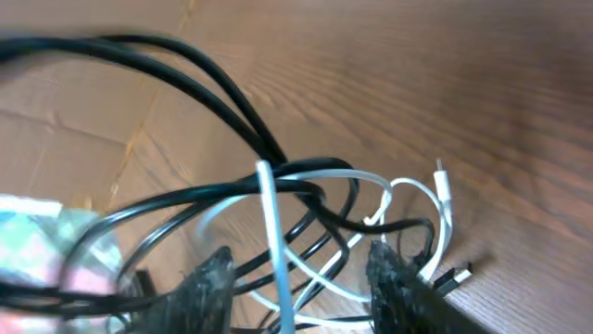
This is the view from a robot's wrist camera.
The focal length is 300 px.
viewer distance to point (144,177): 70.4 cm.
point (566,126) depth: 20.4 cm.
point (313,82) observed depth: 38.8 cm.
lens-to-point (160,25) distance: 75.5 cm.
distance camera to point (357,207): 29.9 cm.
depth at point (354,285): 28.1 cm.
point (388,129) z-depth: 29.7 cm.
